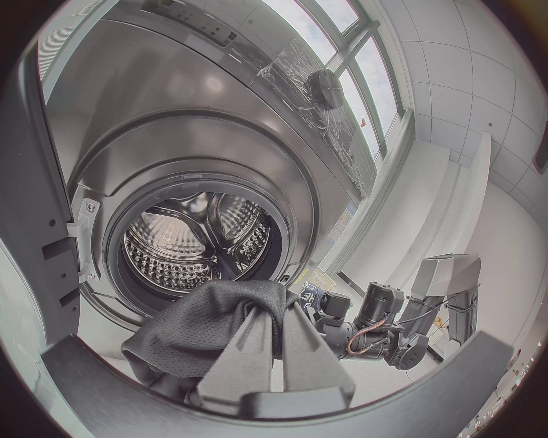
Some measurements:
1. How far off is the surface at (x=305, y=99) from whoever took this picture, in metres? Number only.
0.159
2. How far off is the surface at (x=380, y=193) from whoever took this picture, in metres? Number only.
1.705
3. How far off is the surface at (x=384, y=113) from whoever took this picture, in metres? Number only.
1.394
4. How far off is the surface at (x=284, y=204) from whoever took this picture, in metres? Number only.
0.245
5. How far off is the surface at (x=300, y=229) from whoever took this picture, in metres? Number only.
0.298
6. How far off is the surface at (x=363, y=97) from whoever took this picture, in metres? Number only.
1.044
